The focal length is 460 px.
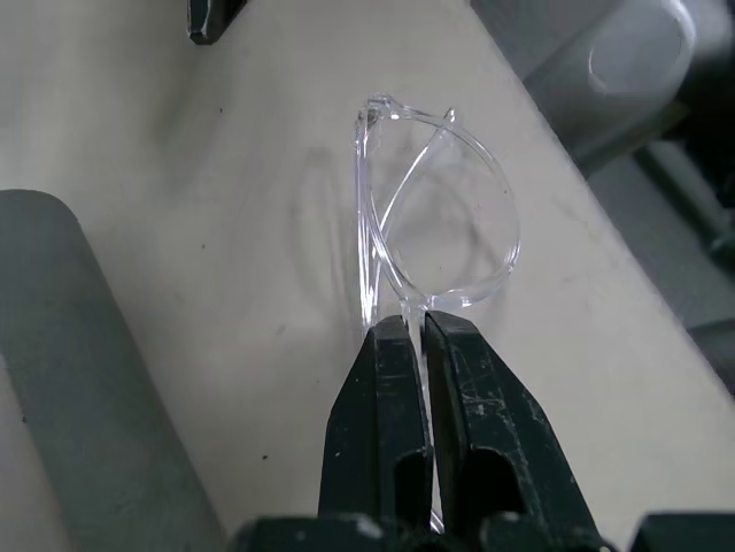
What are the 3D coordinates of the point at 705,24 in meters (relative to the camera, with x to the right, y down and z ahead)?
(0.174, -0.131, 0.232)

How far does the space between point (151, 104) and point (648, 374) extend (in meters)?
0.176

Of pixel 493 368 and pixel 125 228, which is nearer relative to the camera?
pixel 493 368

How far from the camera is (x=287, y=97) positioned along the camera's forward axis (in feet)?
0.501

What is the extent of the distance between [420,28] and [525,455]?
5.93 inches

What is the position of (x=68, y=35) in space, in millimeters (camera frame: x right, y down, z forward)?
(-107, -87, 161)

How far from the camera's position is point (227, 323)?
13.2 centimetres

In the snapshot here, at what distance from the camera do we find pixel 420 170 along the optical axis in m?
0.144

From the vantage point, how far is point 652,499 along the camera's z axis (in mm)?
117

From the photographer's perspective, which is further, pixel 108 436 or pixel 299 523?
pixel 108 436

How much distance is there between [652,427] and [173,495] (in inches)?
5.02

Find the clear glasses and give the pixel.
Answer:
(442, 212)

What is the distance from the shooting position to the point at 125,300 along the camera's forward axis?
13.1cm

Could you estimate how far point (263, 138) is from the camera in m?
0.149

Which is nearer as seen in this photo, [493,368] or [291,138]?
[493,368]

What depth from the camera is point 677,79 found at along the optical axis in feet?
0.800

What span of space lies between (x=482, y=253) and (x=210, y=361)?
0.280 feet

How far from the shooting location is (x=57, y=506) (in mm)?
110
